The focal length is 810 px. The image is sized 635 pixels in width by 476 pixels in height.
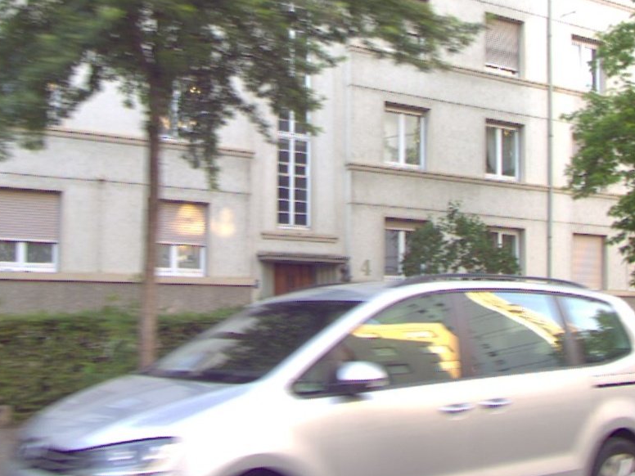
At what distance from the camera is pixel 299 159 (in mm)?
21050

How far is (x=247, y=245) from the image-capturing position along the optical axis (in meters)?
19.7

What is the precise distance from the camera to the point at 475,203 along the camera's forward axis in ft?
78.5

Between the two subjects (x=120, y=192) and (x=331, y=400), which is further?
(x=120, y=192)

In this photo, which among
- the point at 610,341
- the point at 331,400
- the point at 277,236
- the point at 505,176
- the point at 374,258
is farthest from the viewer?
the point at 505,176

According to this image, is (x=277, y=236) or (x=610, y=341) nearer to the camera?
(x=610, y=341)

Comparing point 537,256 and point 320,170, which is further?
point 537,256

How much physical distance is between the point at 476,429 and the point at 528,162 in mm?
21336

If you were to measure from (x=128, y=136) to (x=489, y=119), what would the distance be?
11538mm

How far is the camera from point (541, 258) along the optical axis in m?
25.3

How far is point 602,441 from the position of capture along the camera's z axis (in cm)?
561

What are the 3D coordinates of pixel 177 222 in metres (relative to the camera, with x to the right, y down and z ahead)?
(-3.30, -0.36, 18.67)

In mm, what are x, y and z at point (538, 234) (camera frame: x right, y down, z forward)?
(6594, -83, 25351)

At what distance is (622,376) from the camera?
5.91 m

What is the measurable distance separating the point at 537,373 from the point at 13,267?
1354 cm

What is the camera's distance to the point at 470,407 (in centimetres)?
485

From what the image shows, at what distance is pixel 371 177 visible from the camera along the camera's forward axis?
21.8m

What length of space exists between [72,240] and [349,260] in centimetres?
740

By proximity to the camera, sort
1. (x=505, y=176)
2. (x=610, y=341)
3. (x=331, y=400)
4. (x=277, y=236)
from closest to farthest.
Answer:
(x=331, y=400)
(x=610, y=341)
(x=277, y=236)
(x=505, y=176)

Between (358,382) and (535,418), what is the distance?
1.50 meters

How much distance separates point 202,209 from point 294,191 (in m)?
4.39

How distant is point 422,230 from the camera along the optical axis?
1970cm

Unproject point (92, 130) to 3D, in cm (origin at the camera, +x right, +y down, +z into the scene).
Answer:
(-494, -226, 1736)
